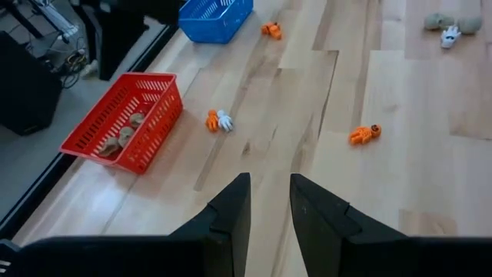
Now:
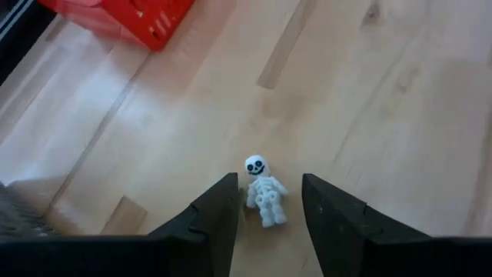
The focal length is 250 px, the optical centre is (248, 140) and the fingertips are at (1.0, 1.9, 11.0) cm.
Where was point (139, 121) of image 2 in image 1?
[130, 216]
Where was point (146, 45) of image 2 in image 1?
[135, 173]
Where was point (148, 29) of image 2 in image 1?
[136, 165]
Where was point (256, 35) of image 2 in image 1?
[193, 163]
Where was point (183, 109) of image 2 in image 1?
[156, 206]
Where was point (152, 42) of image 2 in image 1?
[138, 171]
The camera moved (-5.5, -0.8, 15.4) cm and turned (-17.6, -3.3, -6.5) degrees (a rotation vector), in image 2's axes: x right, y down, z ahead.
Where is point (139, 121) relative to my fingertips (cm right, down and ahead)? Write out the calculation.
Match in image 1: (130, 216)
Lens distortion: small, but the shift is too small to rely on once the turn is undone
Estimated depth ≈ 16.9 cm
Right of the camera = (x - centre x) * depth / focal length = (139 - 248) * 16.9 / 250 = -7.4 cm
Down from the camera = (y - centre y) * depth / focal length = (121 - 140) * 16.9 / 250 = -1.3 cm
From the fingertips = (right, down, depth) - fingertips = (-7.4, -1.3, 16.9) - (1.0, 1.9, 11.0) = (-8.4, -3.2, 5.9) cm
Between the fingers? no
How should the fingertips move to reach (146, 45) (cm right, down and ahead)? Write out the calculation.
Match in image 1: (135, 173)
Lens distortion: small
Without the rotation = (135, 173) rotated by (17.6, 3.3, 6.5) degrees = (152, 84)
Parallax in y = 84 - 45 = 39 px
Pixels from centre = 84 - 140 = -56 px
Depth = (focal length * move down - pixels from centre * move ahead) / parallax = (250 * (-0.8) - (-56) * 15.4) / 39 = (-200 - (-862.4)) / 39 = 662.4 / 39 = 17.0 cm
Right of the camera = (x - centre x) * depth / focal length = (146 - 248) * 17.0 / 250 = -6.9 cm
Down from the camera = (y - centre y) * depth / focal length = (45 - 140) * 17.0 / 250 = -6.5 cm
From the fingertips = (right, down, depth) - fingertips = (-6.9, -6.5, 17.0) - (1.0, 1.9, 11.0) = (-7.9, -8.4, 6.0) cm
Between the fingers? no
